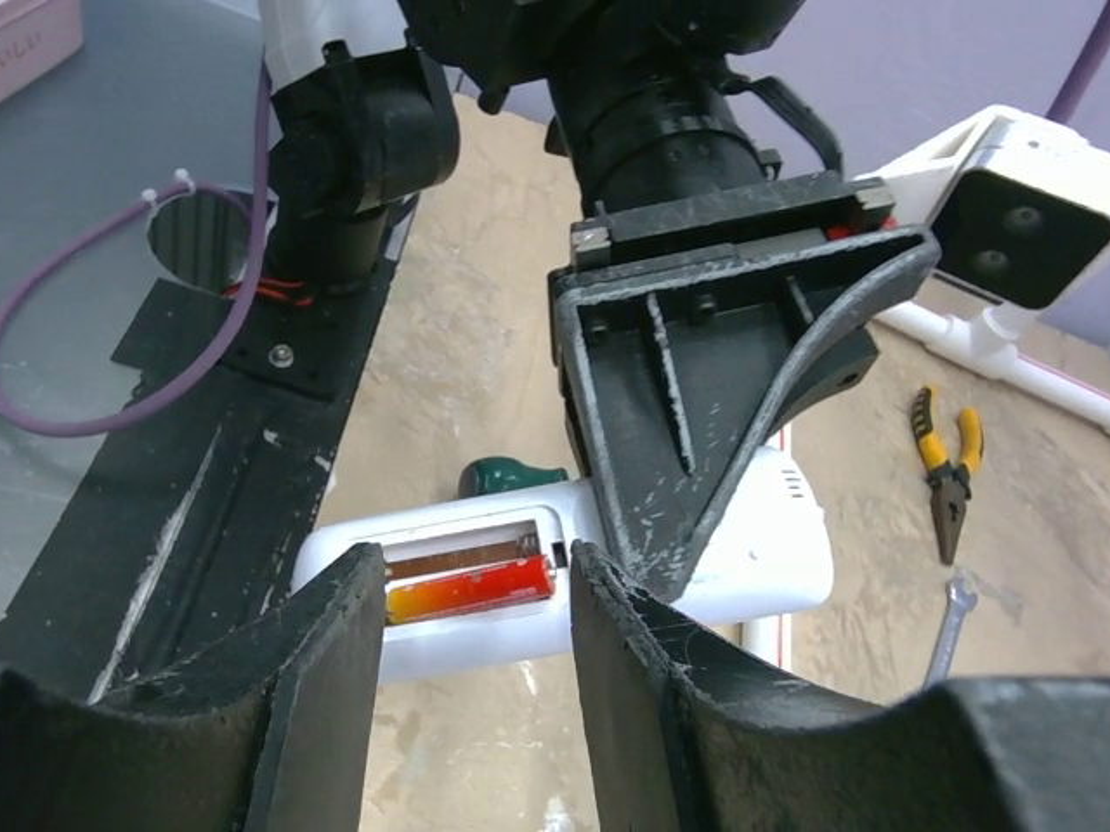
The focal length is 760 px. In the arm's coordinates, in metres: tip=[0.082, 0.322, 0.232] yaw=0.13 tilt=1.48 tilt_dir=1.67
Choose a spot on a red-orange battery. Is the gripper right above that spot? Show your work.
Red-orange battery: at (517, 581)
Going straight down, the gripper lands at: (415, 653)
Error right in the image: about 0.021 m
Error up in the image: about 0.014 m
Image right, in the arm's axes = (cos(yaw), sin(yaw)) = (cos(0.13), sin(0.13)) = (0.992, 0.130)
Image up, in the arm's axes = (-sin(yaw), cos(yaw)) = (-0.130, 0.992)
Move = error right * image right + error up * image up = 0.021 * (0.992, 0.130) + 0.014 * (-0.130, 0.992) = (0.019, 0.017) m
Target = tip + move = (0.082, 0.322) + (0.019, 0.017) = (0.101, 0.339) m
Distance to move = sqrt(0.019^2 + 0.017^2) = 0.025 m
Lined up (within 0.02 m)? 0.025 >= 0.02, so no
